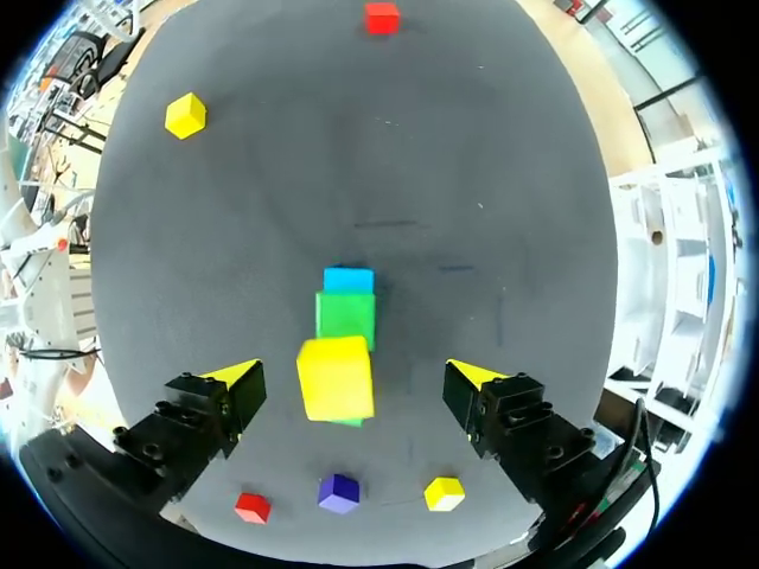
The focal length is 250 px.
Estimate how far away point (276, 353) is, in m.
0.185
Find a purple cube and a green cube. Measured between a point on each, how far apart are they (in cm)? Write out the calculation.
Purple cube: pixel (338, 491), depth ≈ 17.0 cm
Green cube: pixel (344, 314), depth ≈ 12.7 cm
Difference in the image plane ≈ 18.3 cm
Depth difference = 17.0 - 12.7 = 4.3 cm
Distance = √(difference in the image plane² + depth difference²) = √(18.3² + 4.3²) = 18.8 cm
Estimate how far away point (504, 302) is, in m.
0.187
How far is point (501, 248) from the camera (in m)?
0.185
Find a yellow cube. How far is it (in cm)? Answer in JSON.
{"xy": [333, 364], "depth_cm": 9.7}
